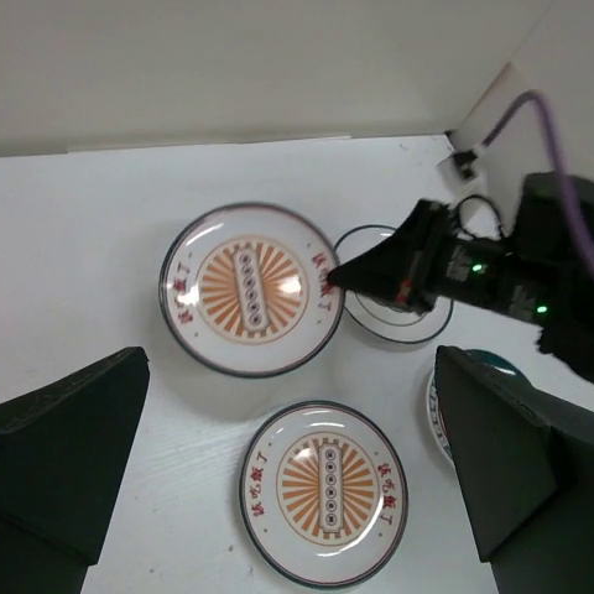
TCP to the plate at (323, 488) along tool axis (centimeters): 8.2
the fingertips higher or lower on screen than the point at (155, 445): higher
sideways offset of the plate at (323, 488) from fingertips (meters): right by 0.023
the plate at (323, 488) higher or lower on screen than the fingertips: lower
